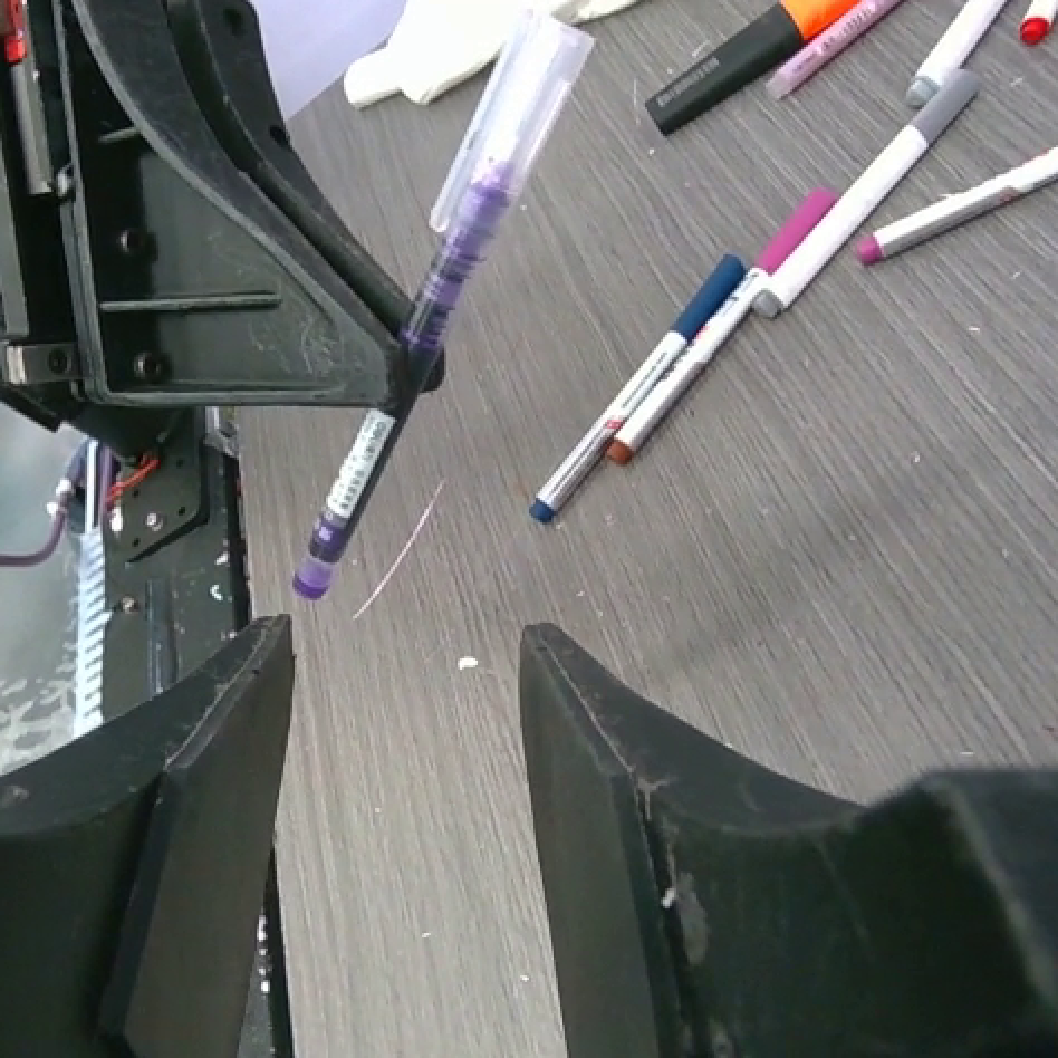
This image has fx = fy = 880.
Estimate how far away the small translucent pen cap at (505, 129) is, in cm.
16.9
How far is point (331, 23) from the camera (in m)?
0.677
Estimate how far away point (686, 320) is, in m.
0.375
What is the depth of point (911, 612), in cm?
28.5
